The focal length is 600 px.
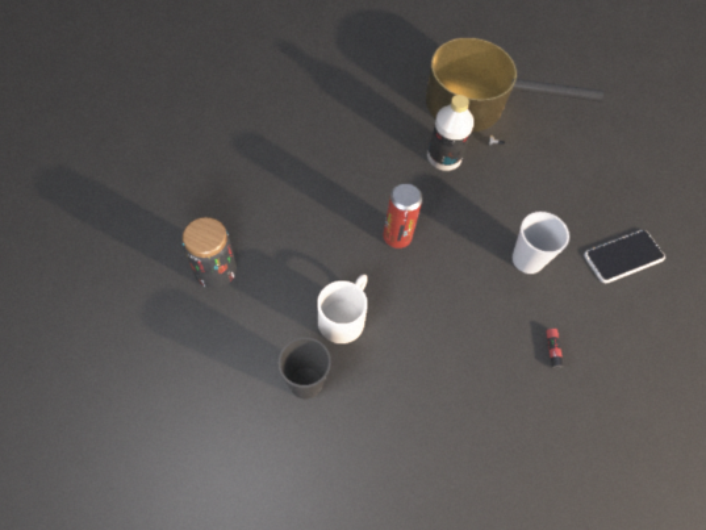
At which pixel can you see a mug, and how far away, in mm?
(342, 311), 1027 mm

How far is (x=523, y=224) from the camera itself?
1021 millimetres

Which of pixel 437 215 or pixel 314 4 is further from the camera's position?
pixel 314 4

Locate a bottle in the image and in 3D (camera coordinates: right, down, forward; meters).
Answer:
(450, 134), at (0.177, -0.236, 1.091)

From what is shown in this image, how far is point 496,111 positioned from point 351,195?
1.121 ft

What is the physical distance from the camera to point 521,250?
1.034 meters

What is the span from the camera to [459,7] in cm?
140.9

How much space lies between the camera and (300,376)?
970 millimetres

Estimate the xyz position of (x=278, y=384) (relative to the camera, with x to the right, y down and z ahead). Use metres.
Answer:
(-0.119, 0.190, 0.966)

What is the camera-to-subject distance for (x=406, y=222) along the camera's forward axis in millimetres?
1014

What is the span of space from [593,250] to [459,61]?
0.491 meters

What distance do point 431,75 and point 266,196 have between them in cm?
40.6

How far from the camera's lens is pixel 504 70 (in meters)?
1.234

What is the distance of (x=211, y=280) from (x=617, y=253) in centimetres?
73.1

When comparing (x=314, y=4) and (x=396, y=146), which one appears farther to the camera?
(x=314, y=4)

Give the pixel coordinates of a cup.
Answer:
(304, 366)

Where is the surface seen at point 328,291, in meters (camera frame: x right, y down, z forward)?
(-0.040, 0.043, 0.979)

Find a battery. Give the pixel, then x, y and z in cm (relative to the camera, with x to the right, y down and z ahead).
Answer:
(555, 349), at (33.6, 14.0, 99.8)

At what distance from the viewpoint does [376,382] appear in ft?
3.201

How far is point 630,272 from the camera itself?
1087 millimetres

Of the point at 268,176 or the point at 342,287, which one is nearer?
the point at 342,287
